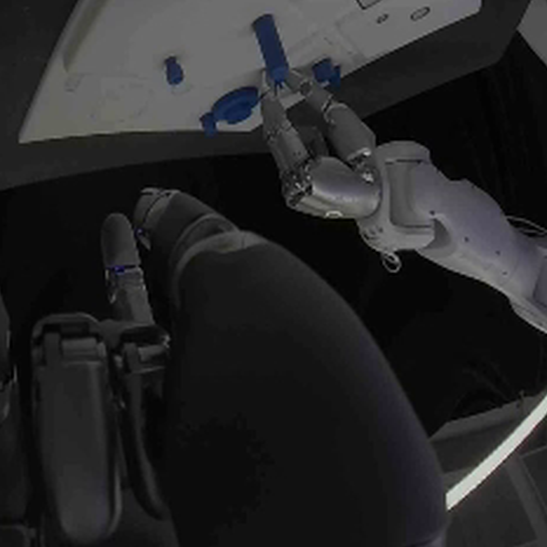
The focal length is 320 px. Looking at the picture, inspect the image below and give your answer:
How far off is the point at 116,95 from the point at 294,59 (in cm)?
18.8

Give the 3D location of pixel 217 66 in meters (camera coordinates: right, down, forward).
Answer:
(-0.043, -0.144, 0.248)

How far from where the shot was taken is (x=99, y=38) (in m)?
0.142

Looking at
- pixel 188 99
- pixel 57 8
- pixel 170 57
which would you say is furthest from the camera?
pixel 188 99

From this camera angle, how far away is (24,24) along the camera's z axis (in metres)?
0.120

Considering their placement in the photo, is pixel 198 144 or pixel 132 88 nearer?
pixel 132 88

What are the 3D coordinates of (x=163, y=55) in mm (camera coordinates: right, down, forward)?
(-72, -125, 192)

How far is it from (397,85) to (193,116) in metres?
0.436

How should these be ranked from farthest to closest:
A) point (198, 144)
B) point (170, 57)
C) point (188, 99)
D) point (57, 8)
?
point (198, 144), point (188, 99), point (170, 57), point (57, 8)

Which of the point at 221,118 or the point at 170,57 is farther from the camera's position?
the point at 221,118

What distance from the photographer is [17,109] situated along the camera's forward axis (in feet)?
0.580

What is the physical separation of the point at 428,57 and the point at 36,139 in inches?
22.32

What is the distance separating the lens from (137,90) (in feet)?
0.805

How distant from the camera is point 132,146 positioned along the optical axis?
0.366m

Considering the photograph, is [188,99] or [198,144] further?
[198,144]

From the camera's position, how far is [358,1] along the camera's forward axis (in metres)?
0.209

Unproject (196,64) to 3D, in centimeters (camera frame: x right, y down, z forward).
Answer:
(-5.6, -13.5, 22.7)

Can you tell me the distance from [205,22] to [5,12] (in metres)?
0.123

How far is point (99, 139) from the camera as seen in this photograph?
30.1cm

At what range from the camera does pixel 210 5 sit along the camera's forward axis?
167 mm

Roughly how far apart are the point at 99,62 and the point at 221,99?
0.198 meters

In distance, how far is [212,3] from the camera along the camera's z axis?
6.55 inches

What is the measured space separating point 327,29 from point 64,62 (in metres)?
0.238
